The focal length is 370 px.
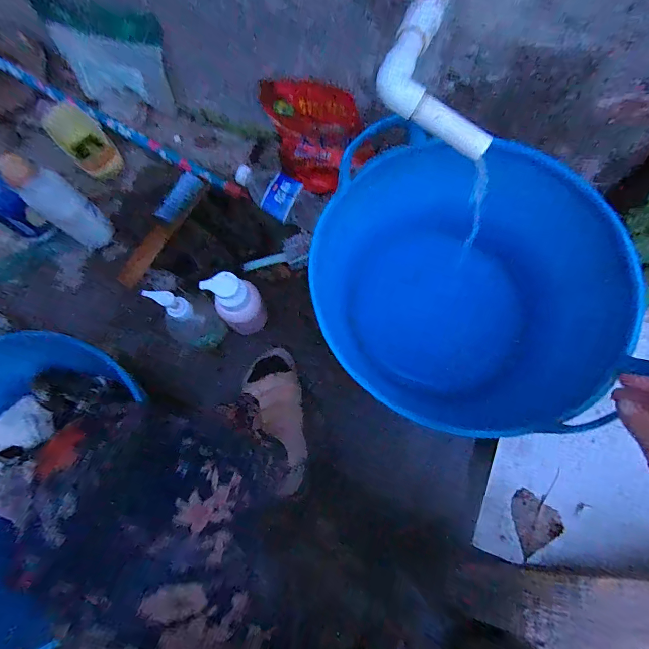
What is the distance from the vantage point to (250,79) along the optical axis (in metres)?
0.625

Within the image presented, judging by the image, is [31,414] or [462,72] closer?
[462,72]

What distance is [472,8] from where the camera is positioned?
1.395ft

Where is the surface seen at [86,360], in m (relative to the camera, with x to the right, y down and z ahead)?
(-0.391, 0.059, 0.602)

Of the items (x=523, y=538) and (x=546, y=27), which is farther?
(x=523, y=538)

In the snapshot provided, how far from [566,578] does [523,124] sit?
0.629m

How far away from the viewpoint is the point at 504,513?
549 millimetres

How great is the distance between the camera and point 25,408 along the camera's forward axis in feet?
1.862

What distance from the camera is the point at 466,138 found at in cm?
35.6

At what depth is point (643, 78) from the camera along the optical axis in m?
0.409

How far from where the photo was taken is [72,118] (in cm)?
76.6

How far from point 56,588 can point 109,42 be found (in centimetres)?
96.4

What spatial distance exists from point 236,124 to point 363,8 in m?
0.330

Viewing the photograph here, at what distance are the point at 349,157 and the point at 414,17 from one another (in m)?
0.148

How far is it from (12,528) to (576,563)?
0.862 m

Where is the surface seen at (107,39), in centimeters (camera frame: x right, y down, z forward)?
(-39.2, -51.5, 66.1)

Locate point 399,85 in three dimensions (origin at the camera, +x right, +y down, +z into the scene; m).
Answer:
(0.070, -0.226, 0.345)

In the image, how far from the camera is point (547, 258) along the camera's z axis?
53.7cm

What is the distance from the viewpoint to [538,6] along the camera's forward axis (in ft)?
1.330

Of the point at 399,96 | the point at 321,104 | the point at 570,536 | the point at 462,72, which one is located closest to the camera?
the point at 399,96

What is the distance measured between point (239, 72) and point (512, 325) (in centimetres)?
62.3

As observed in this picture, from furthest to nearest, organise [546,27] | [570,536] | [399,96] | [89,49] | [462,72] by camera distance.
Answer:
[89,49] → [570,536] → [462,72] → [546,27] → [399,96]
